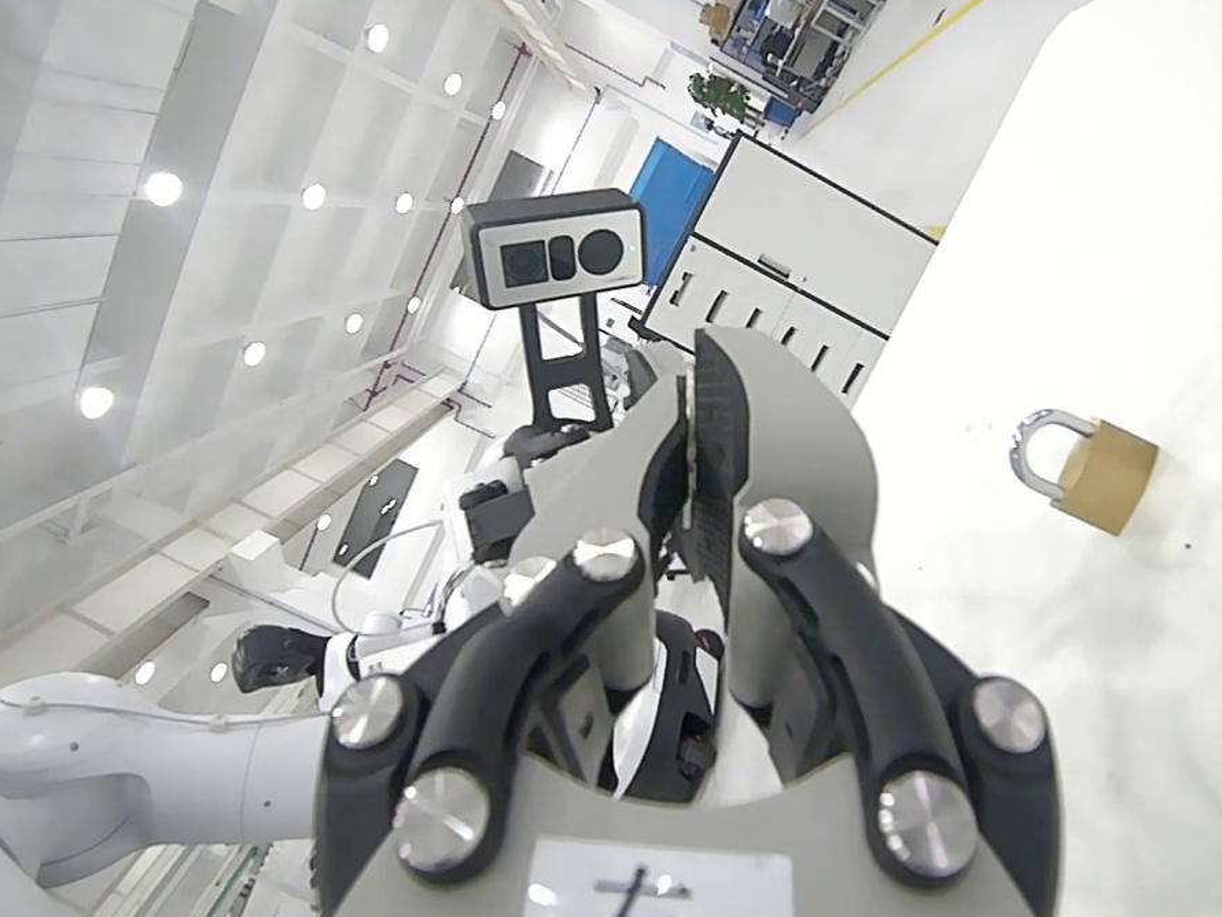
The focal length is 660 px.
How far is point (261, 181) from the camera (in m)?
4.073
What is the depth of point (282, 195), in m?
4.283
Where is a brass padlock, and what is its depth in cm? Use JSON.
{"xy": [1093, 477], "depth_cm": 27.8}
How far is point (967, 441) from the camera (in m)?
0.424
